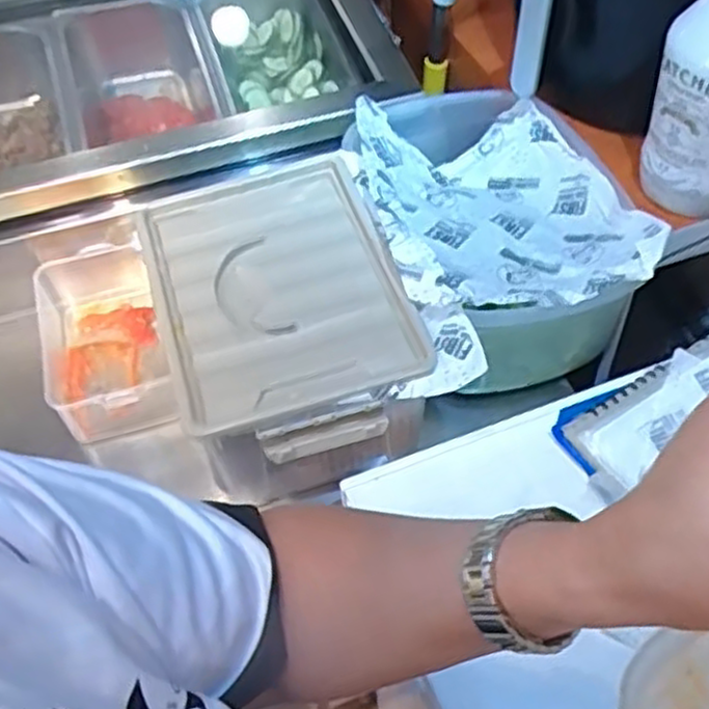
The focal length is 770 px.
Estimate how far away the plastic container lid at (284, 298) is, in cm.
73.3
